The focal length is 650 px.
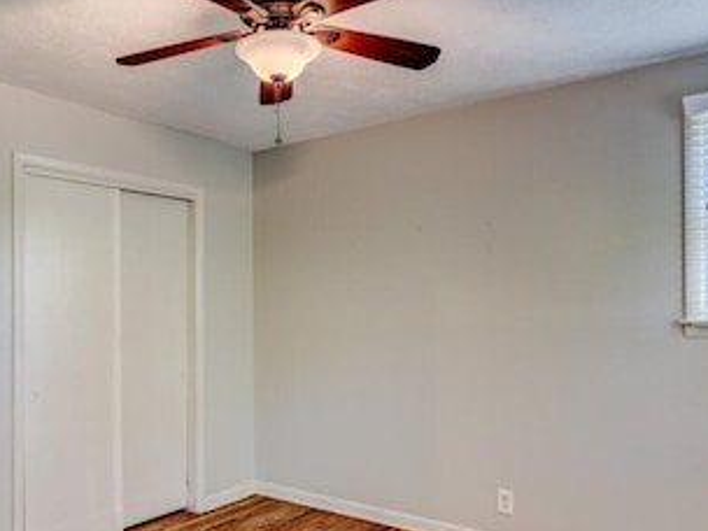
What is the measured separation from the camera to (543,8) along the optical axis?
265cm

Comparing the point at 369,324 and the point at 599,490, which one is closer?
the point at 599,490

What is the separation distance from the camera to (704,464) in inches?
123

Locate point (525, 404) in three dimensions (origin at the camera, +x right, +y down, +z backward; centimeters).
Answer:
(87, 74, -355)

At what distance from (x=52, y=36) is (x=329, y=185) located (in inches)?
80.7

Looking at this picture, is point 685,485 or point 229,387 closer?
point 685,485

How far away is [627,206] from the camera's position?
3.35m

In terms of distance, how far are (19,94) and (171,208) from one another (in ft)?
3.88

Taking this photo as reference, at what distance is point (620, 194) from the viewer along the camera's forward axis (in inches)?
133

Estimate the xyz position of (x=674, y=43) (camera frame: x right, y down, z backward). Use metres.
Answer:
(1.30, -0.91, -3.08)

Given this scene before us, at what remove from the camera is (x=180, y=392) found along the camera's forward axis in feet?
13.3

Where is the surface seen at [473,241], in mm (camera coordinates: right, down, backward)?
(626, -117, -3749)

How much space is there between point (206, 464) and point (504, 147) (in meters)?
2.61

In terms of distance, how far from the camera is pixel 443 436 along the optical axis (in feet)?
12.4

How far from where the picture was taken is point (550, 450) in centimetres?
347

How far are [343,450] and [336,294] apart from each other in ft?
3.28

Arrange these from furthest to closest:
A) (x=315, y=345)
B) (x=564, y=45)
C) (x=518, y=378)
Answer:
(x=315, y=345) → (x=518, y=378) → (x=564, y=45)

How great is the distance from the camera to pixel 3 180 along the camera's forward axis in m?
3.00

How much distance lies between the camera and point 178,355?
4057 millimetres

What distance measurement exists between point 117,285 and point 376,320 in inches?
61.6

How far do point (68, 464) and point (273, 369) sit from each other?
1.56 m

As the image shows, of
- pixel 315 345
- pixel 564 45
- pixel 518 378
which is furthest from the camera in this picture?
pixel 315 345
